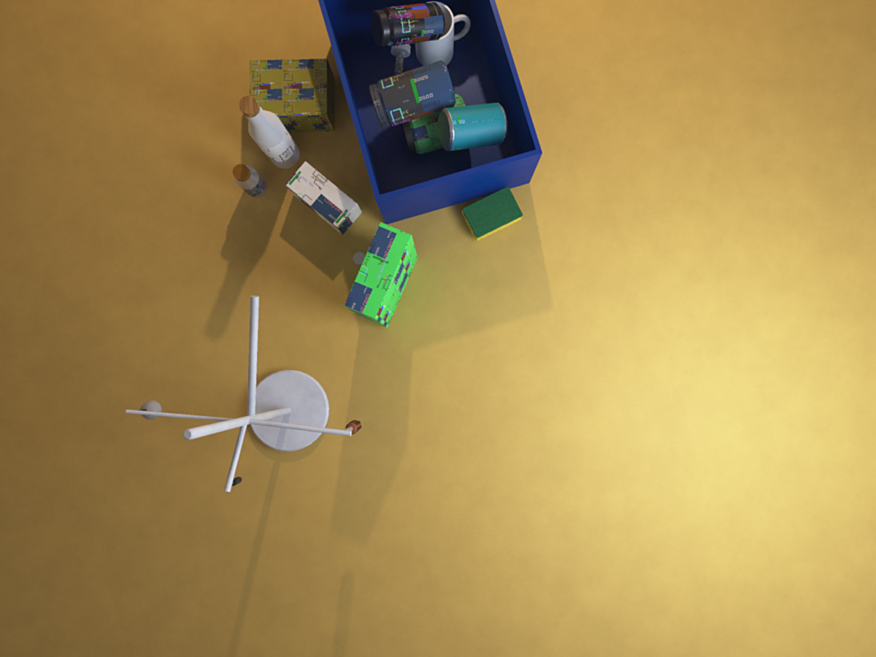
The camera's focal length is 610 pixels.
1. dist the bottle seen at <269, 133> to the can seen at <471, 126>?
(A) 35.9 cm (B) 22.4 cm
(A)
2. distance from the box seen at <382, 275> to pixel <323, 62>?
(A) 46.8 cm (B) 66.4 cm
(A)
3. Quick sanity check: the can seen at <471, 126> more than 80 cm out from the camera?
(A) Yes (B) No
(A)
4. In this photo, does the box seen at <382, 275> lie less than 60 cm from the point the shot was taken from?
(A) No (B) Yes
(A)
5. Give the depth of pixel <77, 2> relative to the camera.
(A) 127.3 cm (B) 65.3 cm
(A)
